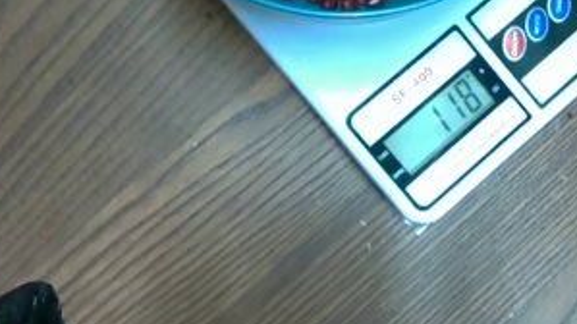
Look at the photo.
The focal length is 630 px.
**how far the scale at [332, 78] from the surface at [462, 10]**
6.7cm.

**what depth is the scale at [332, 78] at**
27.9cm.

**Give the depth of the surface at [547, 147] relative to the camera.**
28.9cm.

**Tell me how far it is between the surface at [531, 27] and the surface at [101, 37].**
20.5cm.

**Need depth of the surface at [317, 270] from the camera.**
29.6cm.

